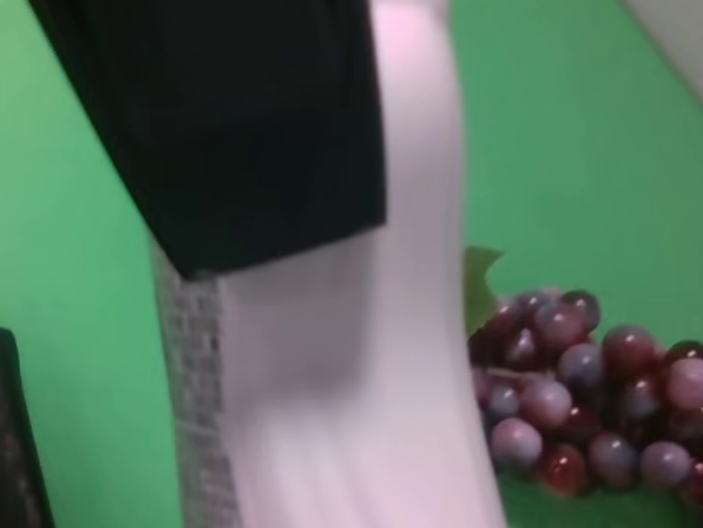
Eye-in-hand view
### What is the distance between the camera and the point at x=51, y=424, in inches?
15

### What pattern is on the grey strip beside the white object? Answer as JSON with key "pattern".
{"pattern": "brick-like grid"}

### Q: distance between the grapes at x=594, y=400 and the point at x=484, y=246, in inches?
4

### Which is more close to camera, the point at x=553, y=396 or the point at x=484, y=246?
point at x=553, y=396

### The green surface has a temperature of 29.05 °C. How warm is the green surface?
The green surface is at 29.05 °C.

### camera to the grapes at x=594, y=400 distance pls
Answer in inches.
15

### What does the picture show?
A blurry white curved object and a black blocky part are in front of a green surface, with a bunch of dark red and purple grapes on the right.

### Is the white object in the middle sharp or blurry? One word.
Blurry

